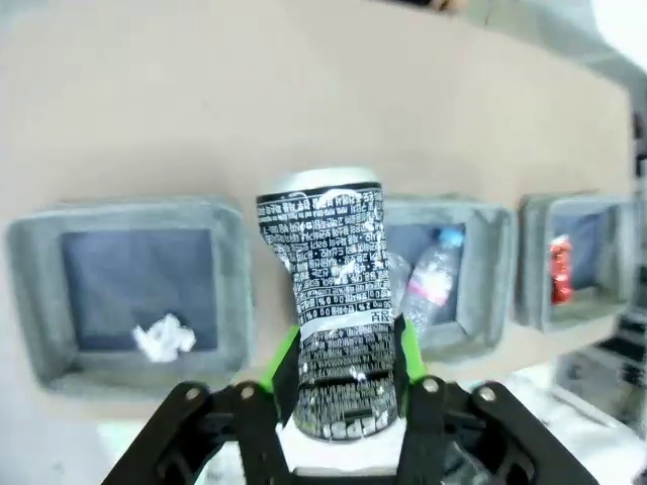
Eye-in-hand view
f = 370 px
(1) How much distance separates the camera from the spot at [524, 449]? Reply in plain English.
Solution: About 3.1 inches.
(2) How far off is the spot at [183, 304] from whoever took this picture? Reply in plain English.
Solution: It's about 17.0 inches away.
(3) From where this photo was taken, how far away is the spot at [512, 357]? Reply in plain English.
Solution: 23.2 inches.
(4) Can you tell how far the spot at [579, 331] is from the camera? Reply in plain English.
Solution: The camera is 25.1 inches from the spot at [579, 331].
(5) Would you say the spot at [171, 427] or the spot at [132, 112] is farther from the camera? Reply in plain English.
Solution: The more distant is the spot at [132, 112].
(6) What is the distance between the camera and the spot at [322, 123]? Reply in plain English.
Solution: 17.4 inches from the camera.
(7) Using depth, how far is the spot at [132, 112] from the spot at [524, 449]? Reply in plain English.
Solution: The distance is about 18.5 inches.
